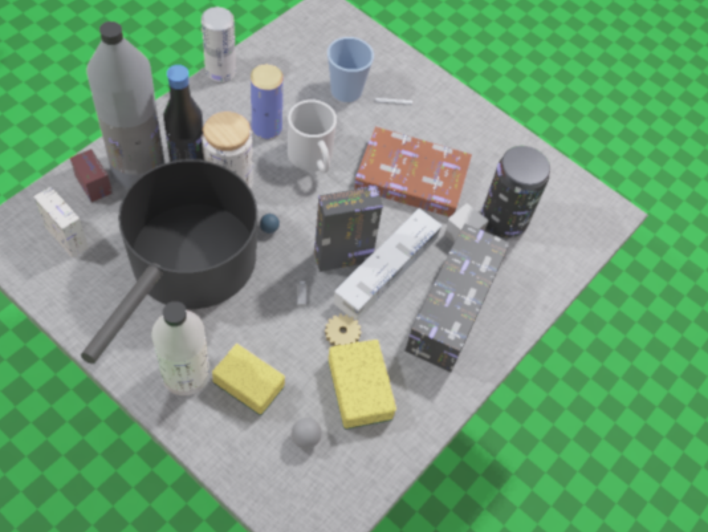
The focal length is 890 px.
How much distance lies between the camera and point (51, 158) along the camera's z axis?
89.02 inches

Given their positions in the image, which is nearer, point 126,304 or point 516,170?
point 126,304

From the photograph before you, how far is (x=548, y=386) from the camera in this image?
2047mm

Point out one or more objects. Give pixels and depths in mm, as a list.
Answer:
- box (386, 264): 1379 mm
- ball (306, 433): 1226 mm
- pot (183, 235): 1417 mm

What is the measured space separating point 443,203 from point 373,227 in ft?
0.583

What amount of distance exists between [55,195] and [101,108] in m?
0.152

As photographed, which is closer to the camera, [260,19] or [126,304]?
[126,304]

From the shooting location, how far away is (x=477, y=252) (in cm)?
135.9

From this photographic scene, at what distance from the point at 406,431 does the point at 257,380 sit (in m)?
0.226

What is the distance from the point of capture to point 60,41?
2.464 metres

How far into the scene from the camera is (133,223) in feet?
4.508

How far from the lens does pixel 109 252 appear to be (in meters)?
1.395

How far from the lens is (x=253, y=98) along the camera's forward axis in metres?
1.457

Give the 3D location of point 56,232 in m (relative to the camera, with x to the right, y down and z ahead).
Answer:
(-0.451, -0.051, 1.366)

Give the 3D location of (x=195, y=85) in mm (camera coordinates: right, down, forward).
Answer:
(-281, -321, 1584)

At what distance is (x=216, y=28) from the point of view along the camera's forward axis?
1.480m

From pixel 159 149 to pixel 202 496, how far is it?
0.791 metres
